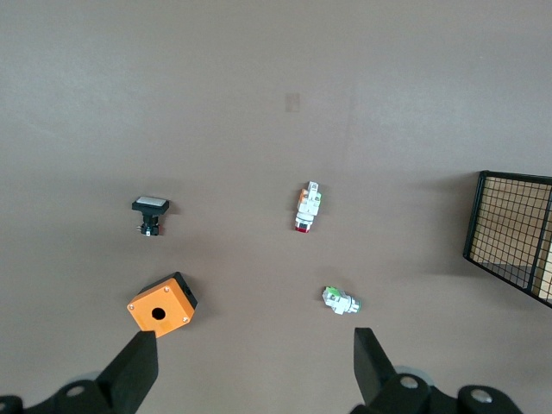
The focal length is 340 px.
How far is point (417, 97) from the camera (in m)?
0.54
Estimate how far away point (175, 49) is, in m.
0.51
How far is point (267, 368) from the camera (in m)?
0.62
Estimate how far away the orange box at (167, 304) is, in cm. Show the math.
Real size ≈ 9.4 cm
Edges: (136, 320), (190, 293)
Apparent size = √((190 - 136)² + (320 - 293)²) = 60 px
Distance = focal length × real size / apparent size = 340 × 9.4 / 60 = 53.3 cm
